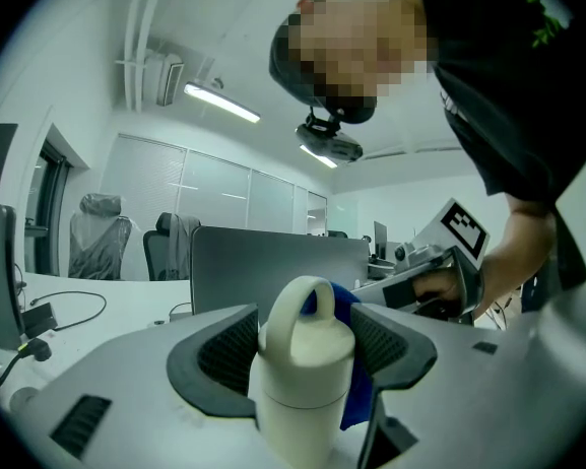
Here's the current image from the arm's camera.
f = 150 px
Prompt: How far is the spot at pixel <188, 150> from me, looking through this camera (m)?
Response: About 2.000 meters.

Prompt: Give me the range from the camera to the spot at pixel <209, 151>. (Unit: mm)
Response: About 2233 millimeters.

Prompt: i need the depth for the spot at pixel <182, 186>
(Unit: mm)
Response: About 1998 millimeters.

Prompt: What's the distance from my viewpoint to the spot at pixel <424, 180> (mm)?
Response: About 2777 millimeters.

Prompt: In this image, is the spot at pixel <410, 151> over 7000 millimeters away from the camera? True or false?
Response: False.

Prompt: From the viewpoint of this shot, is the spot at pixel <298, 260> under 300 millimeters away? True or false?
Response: False.

